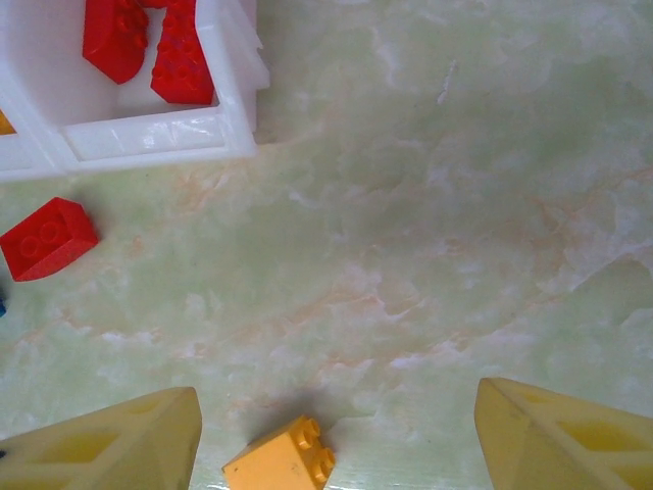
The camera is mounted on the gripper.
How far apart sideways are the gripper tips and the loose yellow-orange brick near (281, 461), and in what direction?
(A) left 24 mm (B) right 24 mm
(A)
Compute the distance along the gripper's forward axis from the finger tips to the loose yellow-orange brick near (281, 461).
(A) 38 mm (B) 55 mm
(B)
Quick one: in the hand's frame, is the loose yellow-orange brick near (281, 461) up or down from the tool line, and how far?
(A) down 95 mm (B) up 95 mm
(A)
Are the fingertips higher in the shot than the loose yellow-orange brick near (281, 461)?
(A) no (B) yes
(B)
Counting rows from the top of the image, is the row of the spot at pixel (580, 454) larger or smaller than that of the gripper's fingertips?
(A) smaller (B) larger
(B)
